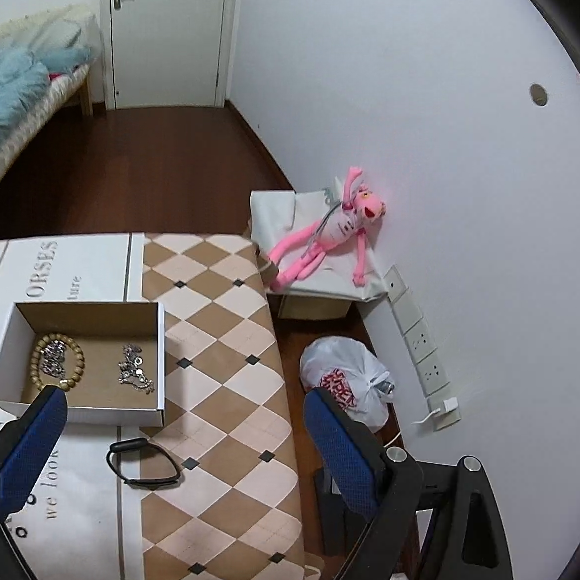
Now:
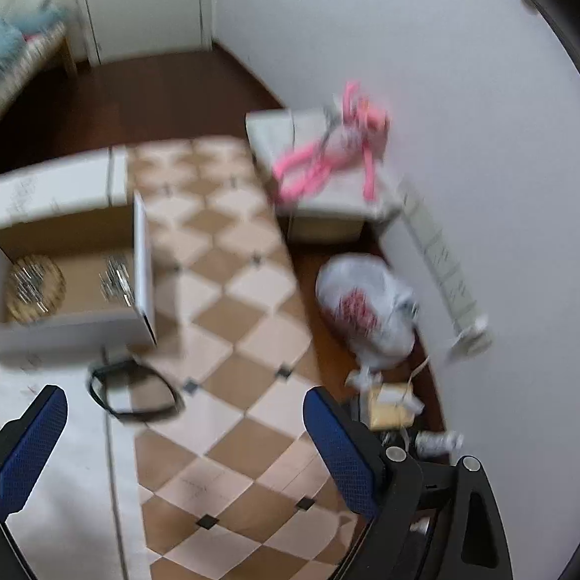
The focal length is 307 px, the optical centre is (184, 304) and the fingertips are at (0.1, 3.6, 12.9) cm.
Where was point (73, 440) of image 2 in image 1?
[88, 498]
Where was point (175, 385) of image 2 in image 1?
[178, 462]
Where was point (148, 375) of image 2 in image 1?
[156, 452]
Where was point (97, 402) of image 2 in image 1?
[111, 470]
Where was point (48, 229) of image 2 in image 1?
[73, 311]
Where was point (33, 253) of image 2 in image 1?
[58, 331]
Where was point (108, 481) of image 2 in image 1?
[116, 534]
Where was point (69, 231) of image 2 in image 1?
[93, 316]
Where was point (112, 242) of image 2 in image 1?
[131, 333]
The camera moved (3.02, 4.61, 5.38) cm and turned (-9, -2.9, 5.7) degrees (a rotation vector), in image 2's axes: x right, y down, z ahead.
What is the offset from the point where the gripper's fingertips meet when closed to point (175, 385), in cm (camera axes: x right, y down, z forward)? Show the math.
Match in image 1: (178, 462)
Lens distortion: significant, but it mostly cancels in the depth
With the camera's turn undone = (178, 462) rotated by (9, 2.9, -5.7) degrees = (206, 404)
Disparity in x = 206 - 175 = 31 px
Pixels from centre = 206 - 184 = 22 px
Depth = (focal length * move right - pixels from centre * move ahead) / disparity = (307 * 3.02 - 22 * 5.38) / 31 = (927.14 - 118.36) / 31 = 808.78 / 31 = 26.1 cm
Right of the camera ≈ -0.8 cm
Down from the camera ≈ 7.1 cm
Offset = (right, down, depth) - fingertips = (-0.8, 7.1, 26.1) - (0.1, 3.6, 12.9) = (-0.9, 3.5, 13.2) cm
Between the fingers? no
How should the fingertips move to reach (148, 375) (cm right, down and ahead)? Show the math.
Match in image 1: (156, 452)
Lens distortion: significant, but it mostly cancels in the depth
With the camera's turn undone = (156, 452) rotated by (9, 2.9, -5.7) degrees = (184, 397)
Disparity in x = 184 - 148 = 36 px
Pixels from centre = 184 - 184 = 0 px
Depth = (focal length * move right - pixels from centre * move ahead) / disparity = (307 * 3.02 - 0 * 5.38) / 36 = (927.14 - 0) / 36 = 927.14 / 36 = 25.8 cm
Right of the camera ≈ -3.1 cm
Down from the camera ≈ 6.1 cm
Offset = (right, down, depth) - fingertips = (-3.1, 6.1, 25.8) - (0.1, 3.6, 12.9) = (-3.2, 2.5, 12.9) cm
Between the fingers? no
